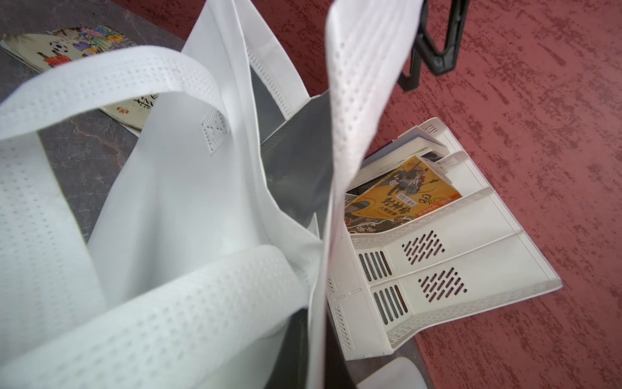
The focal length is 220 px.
Input: From this vantage point, how far off is point (x=424, y=83) (cm)? Format: JSON
Output: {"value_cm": 57.0}
Input: what depth is point (x=458, y=220) at
(in cm) Format: JSON
Output: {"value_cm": 46.5}
Input: Is point (x=472, y=374) more than 100 cm from where the picture was taken? Format: JSON
Output: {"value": false}
